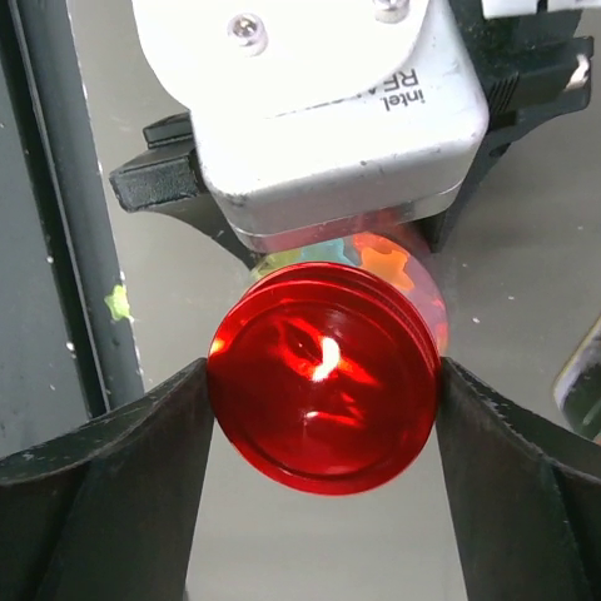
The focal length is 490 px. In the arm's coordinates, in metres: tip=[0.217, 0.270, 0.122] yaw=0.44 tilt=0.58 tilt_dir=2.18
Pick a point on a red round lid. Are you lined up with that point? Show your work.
Red round lid: at (326, 362)
Going straight down, the gripper lands at: (325, 371)
Offset right in the picture ≈ 0.002 m
Offset up in the picture ≈ 0.010 m
Picture right, in the arm's axes = (cos(yaw), sin(yaw)) = (cos(0.44), sin(0.44)) = (0.905, 0.426)
Picture up, in the arm's axes = (-sin(yaw), cos(yaw)) = (-0.426, 0.905)
Move = offset right · picture right + offset up · picture up = 0.002 · (0.905, 0.426) + 0.010 · (-0.426, 0.905) = (-0.002, 0.010) m
Goal = tip + move = (0.217, 0.270) + (-0.002, 0.010) = (0.215, 0.280) m
Distance to move = √((-0.002)² + 0.010²) = 0.010 m
Lined up (within 0.02 m)? 0.010 < 0.02, so yes
